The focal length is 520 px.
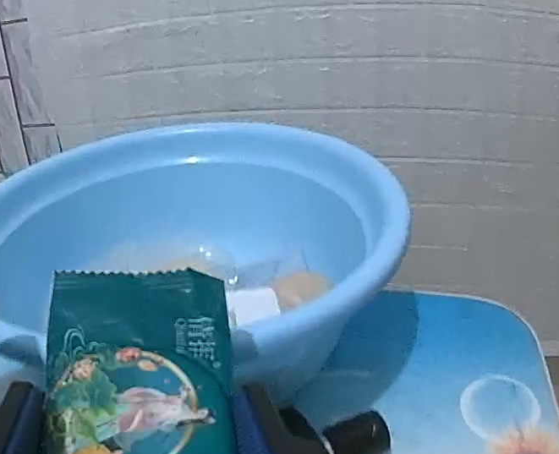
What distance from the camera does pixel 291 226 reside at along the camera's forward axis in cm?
35.2

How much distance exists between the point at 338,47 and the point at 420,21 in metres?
0.13

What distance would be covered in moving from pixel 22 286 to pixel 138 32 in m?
0.55

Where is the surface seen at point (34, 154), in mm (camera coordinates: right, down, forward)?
(-433, -136, 850)

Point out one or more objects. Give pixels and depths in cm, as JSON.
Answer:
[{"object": "teal snack packet", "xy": [136, 407], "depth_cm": 11.0}, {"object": "black bottle cap", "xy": [354, 438], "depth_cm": 22.1}]

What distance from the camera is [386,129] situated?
76.0cm

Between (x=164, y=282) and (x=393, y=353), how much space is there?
0.652 ft

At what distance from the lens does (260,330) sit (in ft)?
0.57

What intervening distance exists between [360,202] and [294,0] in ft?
1.59

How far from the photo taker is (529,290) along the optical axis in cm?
86.2

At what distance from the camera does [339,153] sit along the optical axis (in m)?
0.33

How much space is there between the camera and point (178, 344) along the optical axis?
0.415 feet

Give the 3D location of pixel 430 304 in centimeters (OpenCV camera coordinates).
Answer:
(10.4, 5.0, 34.1)

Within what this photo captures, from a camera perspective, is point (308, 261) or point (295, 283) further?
point (308, 261)

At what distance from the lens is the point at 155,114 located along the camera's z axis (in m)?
0.79

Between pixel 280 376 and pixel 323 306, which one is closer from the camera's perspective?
pixel 323 306

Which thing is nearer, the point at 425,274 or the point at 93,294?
the point at 93,294

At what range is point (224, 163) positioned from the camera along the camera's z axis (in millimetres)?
376
